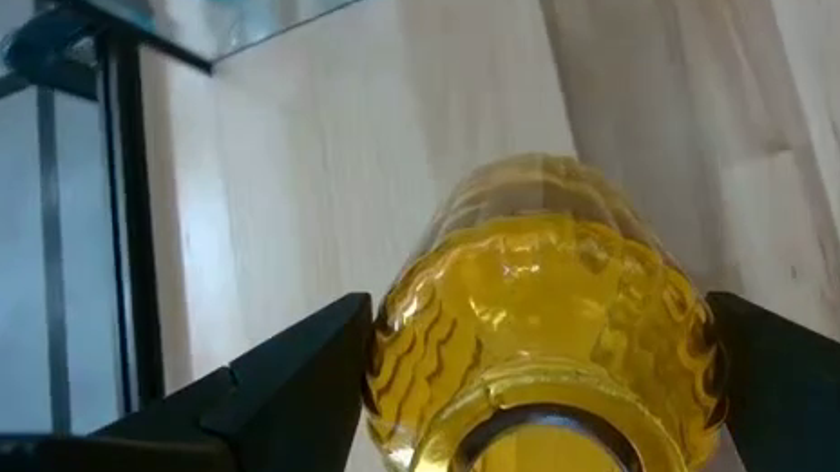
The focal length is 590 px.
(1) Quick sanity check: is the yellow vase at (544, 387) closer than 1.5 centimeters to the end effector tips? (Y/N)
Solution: N
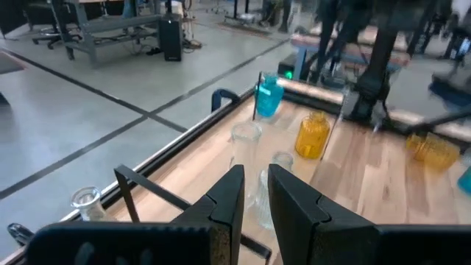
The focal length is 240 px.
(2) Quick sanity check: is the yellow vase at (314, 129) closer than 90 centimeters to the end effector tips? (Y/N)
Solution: Y
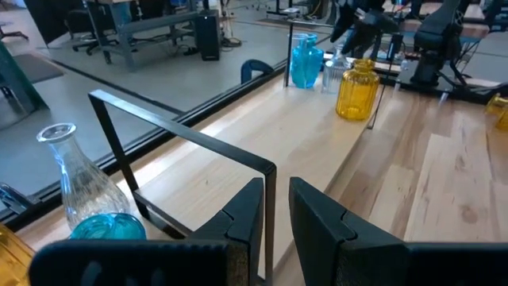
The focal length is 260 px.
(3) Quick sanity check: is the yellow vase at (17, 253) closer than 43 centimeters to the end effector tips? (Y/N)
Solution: Y
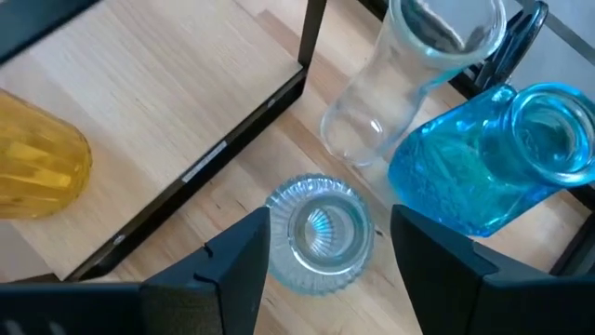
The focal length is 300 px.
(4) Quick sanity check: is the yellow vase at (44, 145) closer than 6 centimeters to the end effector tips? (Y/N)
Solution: N
